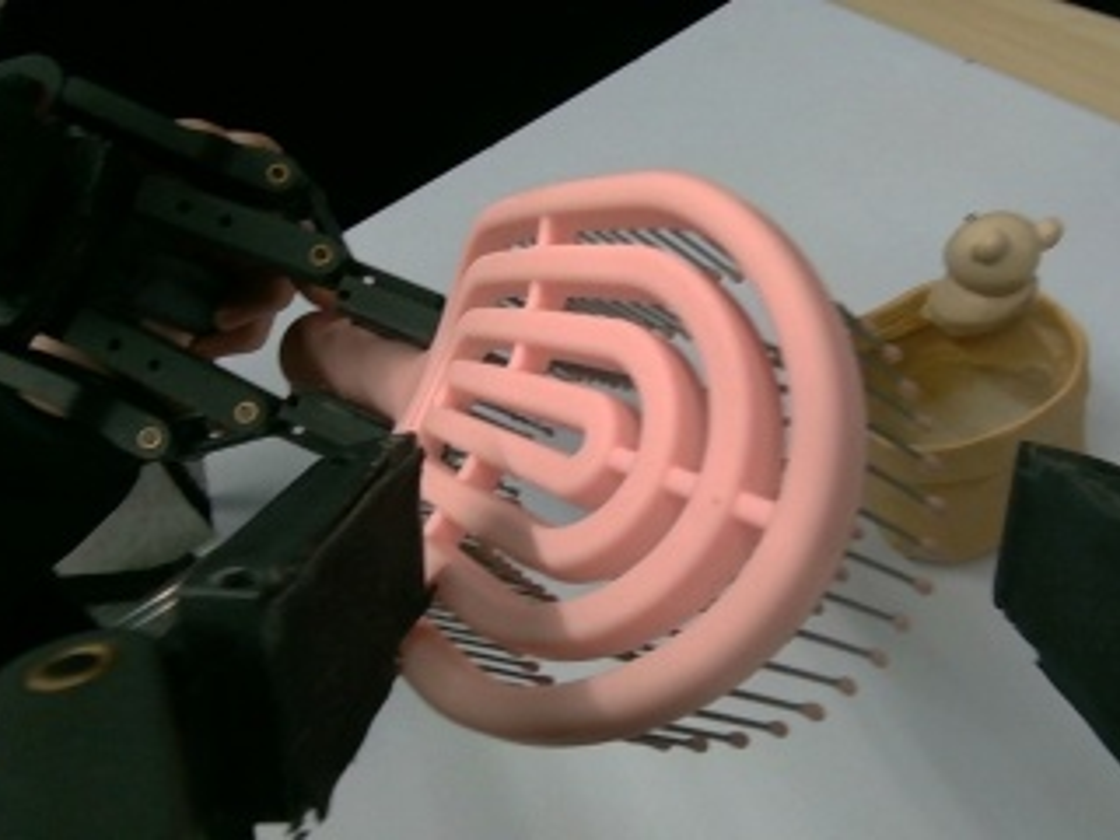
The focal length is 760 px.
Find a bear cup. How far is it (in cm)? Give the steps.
Location: (978, 411)
Edge pixels: (967, 220), (982, 559)
Size in pixels = sqrt((982 - 967)**2 + (559 - 220)**2) = 339 px
Actual size ~ 11.5 cm
Distance from the camera = focal length * actual size / size in pixels = 760 * 11.5 / 339 = 25.8 cm
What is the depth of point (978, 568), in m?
0.270
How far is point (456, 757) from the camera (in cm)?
29.1
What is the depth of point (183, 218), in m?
0.176
